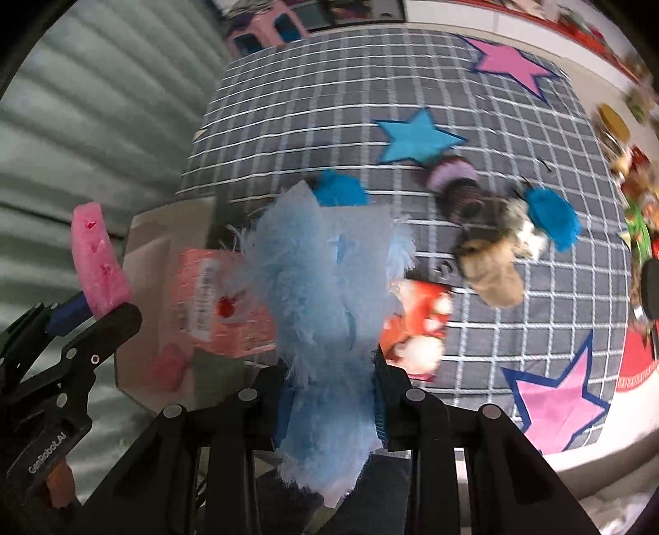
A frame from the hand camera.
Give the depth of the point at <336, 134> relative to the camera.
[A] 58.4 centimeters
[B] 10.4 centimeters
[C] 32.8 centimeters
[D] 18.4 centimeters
C

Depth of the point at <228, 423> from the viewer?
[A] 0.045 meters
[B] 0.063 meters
B

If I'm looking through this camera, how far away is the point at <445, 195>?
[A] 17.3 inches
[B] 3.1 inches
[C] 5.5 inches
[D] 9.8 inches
D

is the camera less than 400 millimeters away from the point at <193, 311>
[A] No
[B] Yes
B

